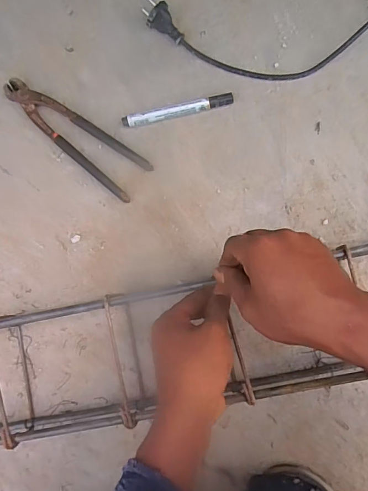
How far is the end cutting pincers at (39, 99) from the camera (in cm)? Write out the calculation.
Edge pixels: (7, 97), (125, 192)
True size parallel to the image plane ~ 19.8 cm
Size in the image = sqrt((125 - 7)**2 + (192 - 97)**2) = 151 px
Focal length ~ 390 px
Distance from the camera = focal length * true size / size in the image = 390 * 19.8 / 151 = 51.1 cm
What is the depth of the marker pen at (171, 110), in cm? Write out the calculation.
Edge pixels: (122, 123), (233, 98)
True size parallel to the image plane ~ 14.7 cm
Size in the image = sqrt((233 - 122)**2 + (123 - 98)**2) = 114 px
Distance from the camera = focal length * true size / size in the image = 390 * 14.7 / 114 = 50.3 cm
